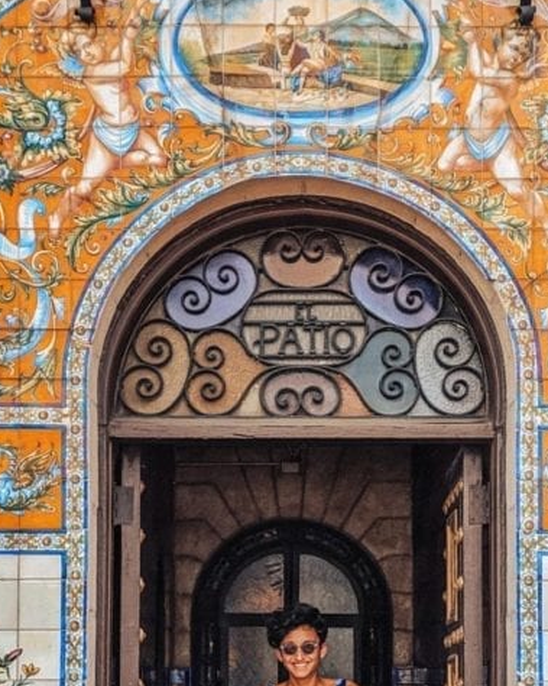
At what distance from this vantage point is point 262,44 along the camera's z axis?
6.26 meters

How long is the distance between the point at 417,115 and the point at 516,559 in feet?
5.46

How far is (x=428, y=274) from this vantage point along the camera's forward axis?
6.39m

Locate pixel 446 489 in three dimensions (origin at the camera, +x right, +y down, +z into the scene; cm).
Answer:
(74, 63, 715)

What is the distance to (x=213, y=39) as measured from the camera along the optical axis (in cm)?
626

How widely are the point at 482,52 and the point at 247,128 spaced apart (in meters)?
0.91

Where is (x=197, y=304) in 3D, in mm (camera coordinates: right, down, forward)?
(-293, -145, 6424)

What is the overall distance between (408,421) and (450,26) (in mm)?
1467

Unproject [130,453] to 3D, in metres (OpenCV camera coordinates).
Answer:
(-0.55, 0.43, 6.42)

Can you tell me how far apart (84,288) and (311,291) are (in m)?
0.89

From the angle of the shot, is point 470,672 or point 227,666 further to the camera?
point 227,666

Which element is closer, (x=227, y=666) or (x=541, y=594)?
(x=541, y=594)

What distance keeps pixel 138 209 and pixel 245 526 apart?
4901mm

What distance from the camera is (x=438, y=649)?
8420mm

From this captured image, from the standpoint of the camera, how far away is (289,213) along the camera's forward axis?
6341mm

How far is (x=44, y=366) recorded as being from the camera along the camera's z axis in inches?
240

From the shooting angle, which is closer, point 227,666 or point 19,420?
point 19,420

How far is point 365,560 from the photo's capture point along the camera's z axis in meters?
10.8

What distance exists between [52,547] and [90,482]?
0.89 feet

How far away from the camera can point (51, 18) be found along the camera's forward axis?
20.6 feet

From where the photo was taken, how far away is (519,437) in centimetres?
602
